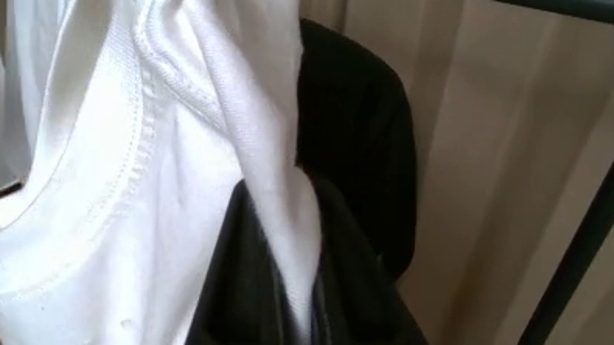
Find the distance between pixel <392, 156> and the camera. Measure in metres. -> 0.640 m
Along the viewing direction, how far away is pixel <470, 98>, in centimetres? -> 77.0 cm
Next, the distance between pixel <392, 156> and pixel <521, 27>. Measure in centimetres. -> 23.6 cm
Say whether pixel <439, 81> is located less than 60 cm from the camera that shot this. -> nope
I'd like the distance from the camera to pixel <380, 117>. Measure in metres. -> 0.618 m
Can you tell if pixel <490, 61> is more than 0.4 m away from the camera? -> yep
